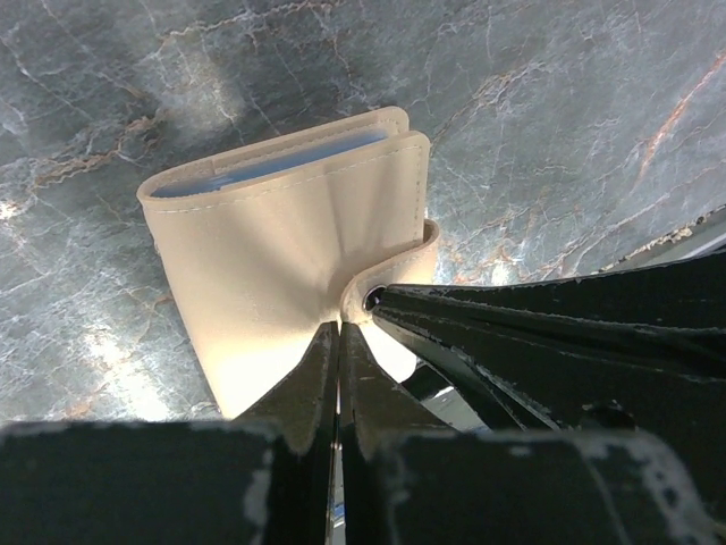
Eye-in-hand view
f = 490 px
Input: Give me the depth of the spot at (368,427).
A: 2.0 cm
B: 7.5 cm
C: 3.8 cm
D: 14.7 cm
Output: B: 7.5 cm
Input: Camera distance of the spot at (168,391)?
A: 16.4 cm
B: 8.4 cm
Output: A: 16.4 cm
Input: Which of the spot at (564,400) and the spot at (175,176) is the camera farther from?
A: the spot at (564,400)
B: the spot at (175,176)
Output: B: the spot at (175,176)
Input: is the spot at (300,413) more distant from the lens than the spot at (43,151)
A: No
B: Yes
Output: A: No
Input: The spot at (301,402) is less than 3.9 cm from camera, true?
A: Yes
B: No
Output: B: No
Input: The spot at (300,413) is how far from the spot at (168,391)?
A: 20.1 cm
B: 2.5 cm
C: 10.1 cm
D: 5.1 cm
Output: C: 10.1 cm
Input: dist the spot at (301,402) to the spot at (564,400)?
A: 10.4 cm
B: 4.7 cm
C: 7.0 cm
Output: B: 4.7 cm
